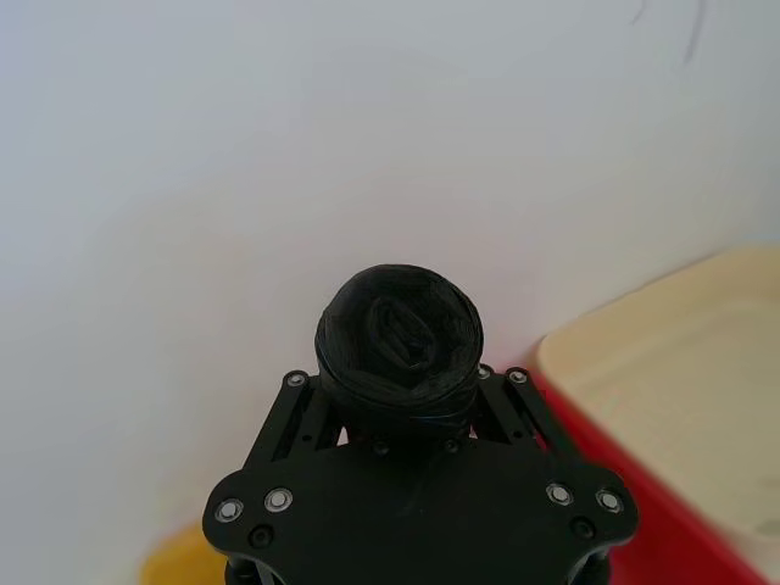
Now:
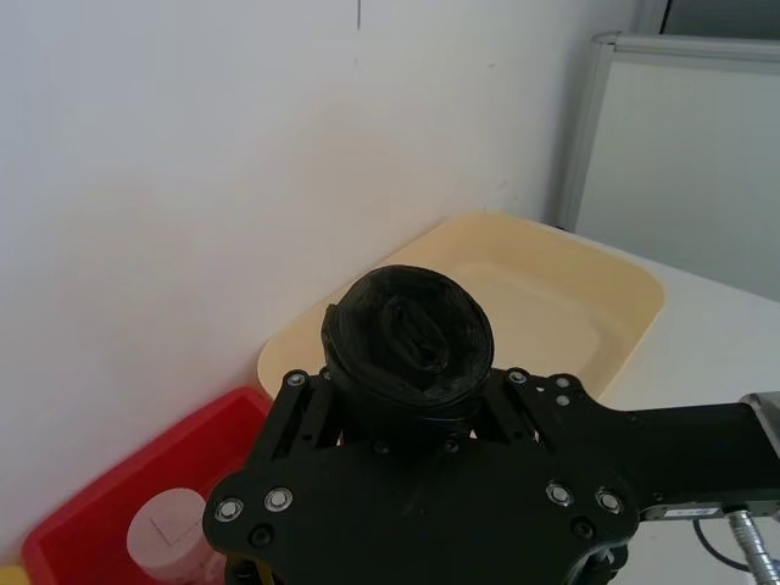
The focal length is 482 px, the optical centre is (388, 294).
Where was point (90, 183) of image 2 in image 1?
[465, 188]
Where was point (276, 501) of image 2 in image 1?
on the gripper
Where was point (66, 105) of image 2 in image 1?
[468, 129]
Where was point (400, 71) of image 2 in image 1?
[703, 101]
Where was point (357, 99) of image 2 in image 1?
[661, 127]
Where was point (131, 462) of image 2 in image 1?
hidden
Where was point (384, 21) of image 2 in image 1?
[701, 56]
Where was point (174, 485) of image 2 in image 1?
hidden
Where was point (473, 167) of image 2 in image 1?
[751, 198]
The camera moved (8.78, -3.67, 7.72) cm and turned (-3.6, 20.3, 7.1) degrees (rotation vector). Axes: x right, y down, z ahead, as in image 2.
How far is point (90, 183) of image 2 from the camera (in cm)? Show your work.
Same point in image 1: (465, 188)
Lens distortion: small
Without the rotation = (465, 188) rotated by (3.6, -20.3, -7.1) degrees = (276, 156)
Disparity in x = 276 - 90 = 186 px
Pixels from centre = 276 - 388 = -112 px
Depth = (focal length * move right - pixels from centre * move ahead) / disparity = (482 * 8.78 - (-112) * 7.72) / 186 = (4231.96 - (-864.64)) / 186 = 5096.6 / 186 = 27.4 cm
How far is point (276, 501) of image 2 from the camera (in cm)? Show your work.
Same point in image 1: it moves with the camera, so can't triangulate
Estimated depth: about 10.6 cm
